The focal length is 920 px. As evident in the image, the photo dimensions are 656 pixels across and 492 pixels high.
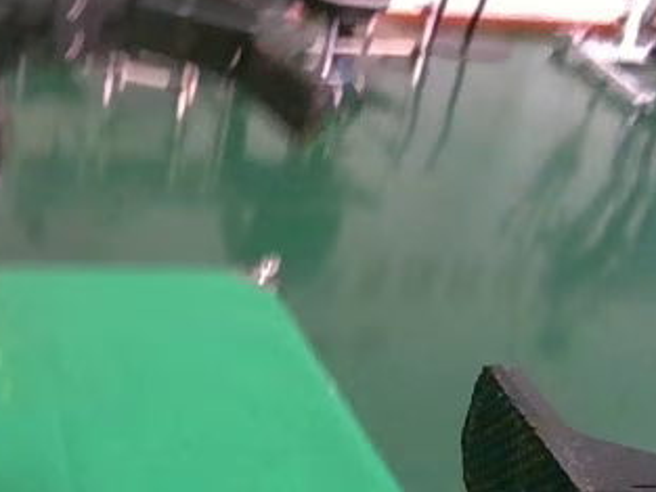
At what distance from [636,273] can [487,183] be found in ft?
2.227

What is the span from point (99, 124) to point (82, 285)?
2690 mm

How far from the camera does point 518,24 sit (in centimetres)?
482.5

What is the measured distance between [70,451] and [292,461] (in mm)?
227

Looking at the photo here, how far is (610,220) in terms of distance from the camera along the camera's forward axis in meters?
3.428

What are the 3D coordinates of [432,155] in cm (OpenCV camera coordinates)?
(37.8, -34.1, 376.6)

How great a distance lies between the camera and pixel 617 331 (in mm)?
2797

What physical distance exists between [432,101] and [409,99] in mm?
104

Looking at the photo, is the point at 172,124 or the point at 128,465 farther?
the point at 172,124

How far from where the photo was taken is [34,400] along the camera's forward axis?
955 millimetres

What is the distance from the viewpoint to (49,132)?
362.2cm

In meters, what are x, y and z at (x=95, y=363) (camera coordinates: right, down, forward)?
(-0.268, 0.134, 1.025)

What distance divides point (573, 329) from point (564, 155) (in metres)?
1.269

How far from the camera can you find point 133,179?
331.0cm

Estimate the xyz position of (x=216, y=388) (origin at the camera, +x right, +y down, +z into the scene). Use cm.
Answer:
(-12.5, 15.9, 101.8)

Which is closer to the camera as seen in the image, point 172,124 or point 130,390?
point 130,390

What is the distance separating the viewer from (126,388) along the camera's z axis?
3.269 feet

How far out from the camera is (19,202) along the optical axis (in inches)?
120.66

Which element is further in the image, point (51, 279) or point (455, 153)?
point (455, 153)

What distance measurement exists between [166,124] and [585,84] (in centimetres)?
201.7

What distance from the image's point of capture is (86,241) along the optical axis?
9.456 ft
